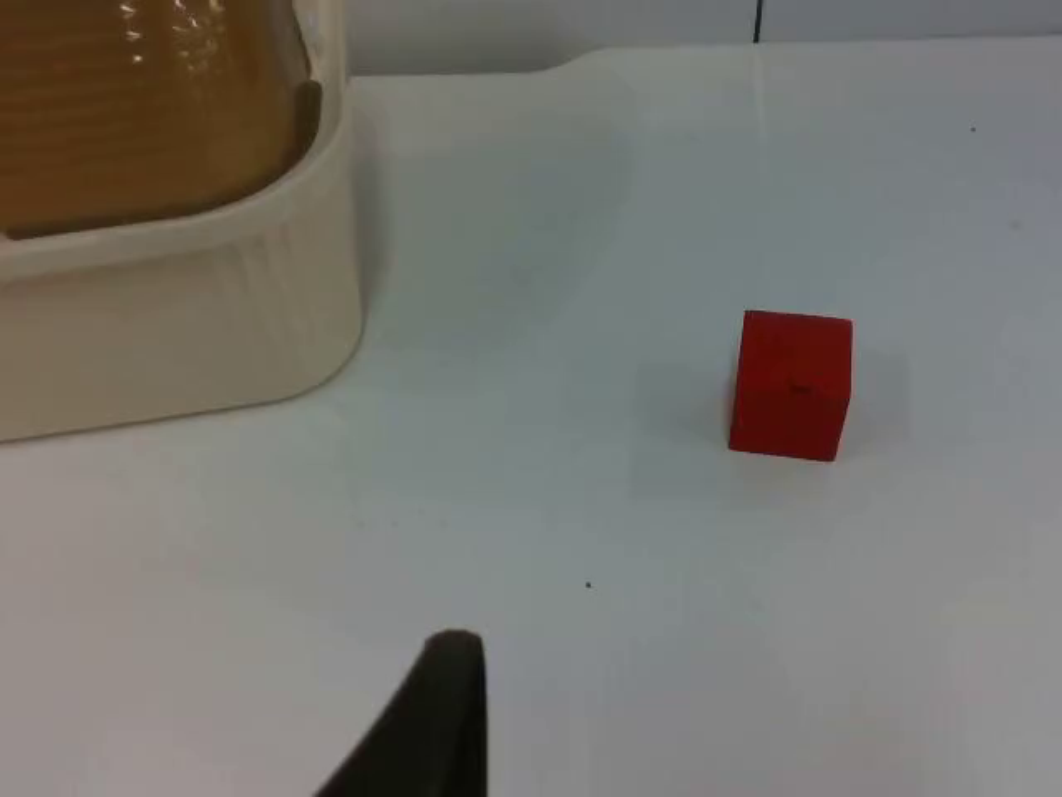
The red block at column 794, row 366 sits 44.8 cm from the camera.
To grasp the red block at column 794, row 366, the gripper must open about 4.8 cm.
